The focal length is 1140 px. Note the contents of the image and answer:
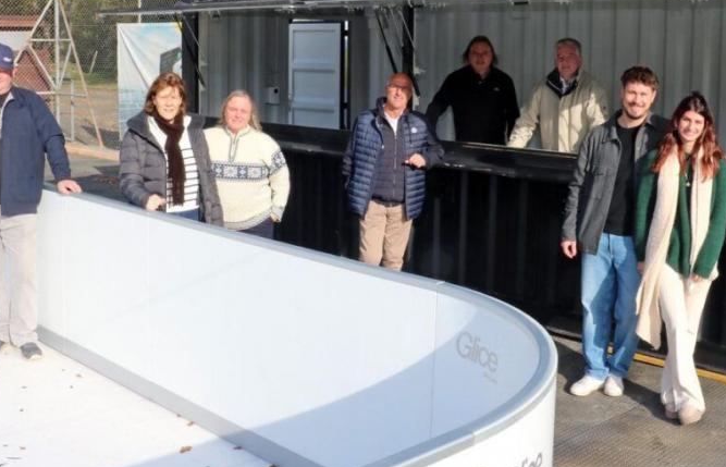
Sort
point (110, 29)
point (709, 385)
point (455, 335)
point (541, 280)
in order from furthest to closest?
point (110, 29) > point (541, 280) > point (709, 385) > point (455, 335)

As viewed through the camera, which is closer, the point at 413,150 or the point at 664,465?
the point at 664,465

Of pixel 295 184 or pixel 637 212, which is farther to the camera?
pixel 295 184

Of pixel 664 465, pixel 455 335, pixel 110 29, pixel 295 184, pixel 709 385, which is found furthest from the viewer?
pixel 110 29

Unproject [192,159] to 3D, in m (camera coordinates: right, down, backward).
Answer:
(-1.02, -0.44, -6.85)

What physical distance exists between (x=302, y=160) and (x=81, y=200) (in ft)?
8.94

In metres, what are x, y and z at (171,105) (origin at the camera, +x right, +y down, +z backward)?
(-1.14, -0.76, -6.81)

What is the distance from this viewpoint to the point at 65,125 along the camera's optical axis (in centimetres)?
2180

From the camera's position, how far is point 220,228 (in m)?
6.27

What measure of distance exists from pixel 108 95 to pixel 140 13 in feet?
57.1

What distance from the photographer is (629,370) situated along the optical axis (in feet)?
22.4

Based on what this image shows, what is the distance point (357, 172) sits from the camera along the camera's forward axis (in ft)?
24.6

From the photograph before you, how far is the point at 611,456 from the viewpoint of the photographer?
18.1ft

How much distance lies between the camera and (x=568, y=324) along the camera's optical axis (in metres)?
7.55

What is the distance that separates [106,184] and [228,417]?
34.5 feet

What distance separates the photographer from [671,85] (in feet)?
27.8

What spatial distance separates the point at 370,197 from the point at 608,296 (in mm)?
1808

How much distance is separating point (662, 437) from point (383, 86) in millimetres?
5697

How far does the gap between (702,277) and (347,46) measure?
596 cm

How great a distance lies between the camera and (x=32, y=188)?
743cm

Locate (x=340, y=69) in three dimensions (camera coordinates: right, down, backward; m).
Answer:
(-0.22, -1.61, -11.21)

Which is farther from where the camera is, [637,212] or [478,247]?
[478,247]

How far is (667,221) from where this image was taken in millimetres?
5791
